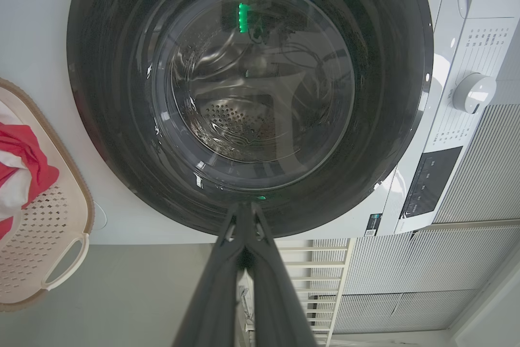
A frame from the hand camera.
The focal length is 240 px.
Can I get the width of the white dial at (475, 92)? Give it in inches. 2.0in
How far is the basket at (0, 281) from me, looking through this camera? Give it in inches. 12.9in
which of the small label at (374, 217) and the washing machine at (293, 105) does the camera see from farther away The small label
